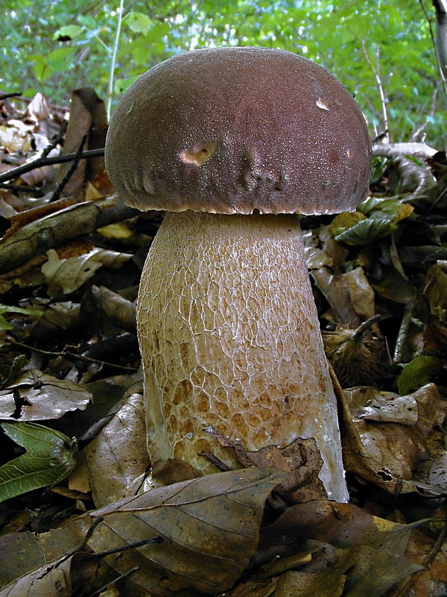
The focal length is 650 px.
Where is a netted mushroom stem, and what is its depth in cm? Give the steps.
Pixel: (234, 341)
Edge pixels: (200, 213), (330, 498)
Span in pixels = √((330 - 200)² + (498 - 213)²) = 313 px
Actual span ≈ 10.9 cm
Depth = focal length · actual span / span in pixels = 650 · 10.9 / 313 = 22.6 cm
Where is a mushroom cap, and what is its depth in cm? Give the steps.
Pixel: (240, 136)
Edge pixels: (108, 132), (369, 143)
Span in pixels = √((369 - 108)² + (143 - 132)²) = 261 px
Actual span ≈ 8.3 cm
Depth = focal length · actual span / span in pixels = 650 · 8.3 / 261 = 20.7 cm
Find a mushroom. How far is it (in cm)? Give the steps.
Pixel: (236, 245)
Edge pixels: (232, 462), (236, 48)
Span in pixels = √((236 - 232)² + (462 - 48)²) = 414 px
Actual span ≈ 14.1 cm
Depth = focal length · actual span / span in pixels = 650 · 14.1 / 414 = 22.1 cm
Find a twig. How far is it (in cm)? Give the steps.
Pixel: (68, 354)
Edge pixels: (4, 342), (136, 369)
Span in pixels = √((136 - 4)² + (369 - 342)²) = 135 px
Actual span ≈ 5.9 cm
Depth = focal length · actual span / span in pixels = 650 · 5.9 / 135 = 28.4 cm
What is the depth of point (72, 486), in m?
0.230
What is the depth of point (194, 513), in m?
0.195
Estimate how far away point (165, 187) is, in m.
0.206
